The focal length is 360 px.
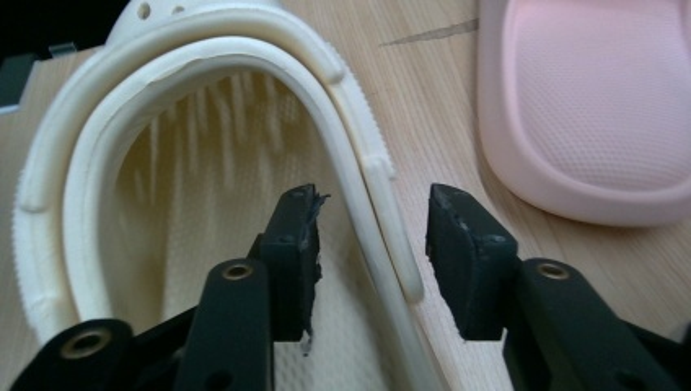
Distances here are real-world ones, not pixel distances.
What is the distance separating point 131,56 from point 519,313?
10.6 centimetres

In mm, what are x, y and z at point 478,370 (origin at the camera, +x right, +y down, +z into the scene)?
(49, 65, 130)

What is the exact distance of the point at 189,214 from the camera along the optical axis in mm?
172

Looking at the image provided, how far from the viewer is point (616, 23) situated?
0.161 metres

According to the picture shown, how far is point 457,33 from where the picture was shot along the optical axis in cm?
20.8

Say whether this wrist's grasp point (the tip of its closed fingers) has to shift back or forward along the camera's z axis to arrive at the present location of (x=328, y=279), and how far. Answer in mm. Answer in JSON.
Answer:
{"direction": "forward", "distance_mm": 39}

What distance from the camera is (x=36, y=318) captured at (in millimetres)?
69

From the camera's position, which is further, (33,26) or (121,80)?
(33,26)

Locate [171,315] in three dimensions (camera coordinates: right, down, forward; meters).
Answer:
(-0.072, 0.050, 0.147)

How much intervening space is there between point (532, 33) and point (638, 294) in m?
0.120

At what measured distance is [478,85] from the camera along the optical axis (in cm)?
17.9

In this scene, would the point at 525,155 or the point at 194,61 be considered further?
the point at 525,155

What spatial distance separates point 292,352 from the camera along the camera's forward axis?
140 mm

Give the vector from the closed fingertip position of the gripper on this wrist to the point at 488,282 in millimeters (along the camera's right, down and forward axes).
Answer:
(20, 11, -40)

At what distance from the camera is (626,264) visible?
0.141 m

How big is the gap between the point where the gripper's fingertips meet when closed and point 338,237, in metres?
0.050

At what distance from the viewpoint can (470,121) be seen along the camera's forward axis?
17.9 centimetres

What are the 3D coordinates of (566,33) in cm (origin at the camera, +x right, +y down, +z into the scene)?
(10.2, -7.4, 16.1)

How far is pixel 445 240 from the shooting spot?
0.288 feet

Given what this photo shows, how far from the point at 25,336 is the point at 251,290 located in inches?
6.33

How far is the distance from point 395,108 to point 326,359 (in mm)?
126

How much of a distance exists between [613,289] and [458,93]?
113mm

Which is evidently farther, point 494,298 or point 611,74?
point 611,74

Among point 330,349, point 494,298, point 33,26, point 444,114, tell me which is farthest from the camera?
point 33,26

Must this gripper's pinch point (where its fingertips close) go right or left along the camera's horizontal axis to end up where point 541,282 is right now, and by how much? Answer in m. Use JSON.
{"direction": "right", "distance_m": 0.027}

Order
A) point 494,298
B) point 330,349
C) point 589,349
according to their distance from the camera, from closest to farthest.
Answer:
point 589,349 → point 494,298 → point 330,349

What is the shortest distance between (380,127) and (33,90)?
0.739ft
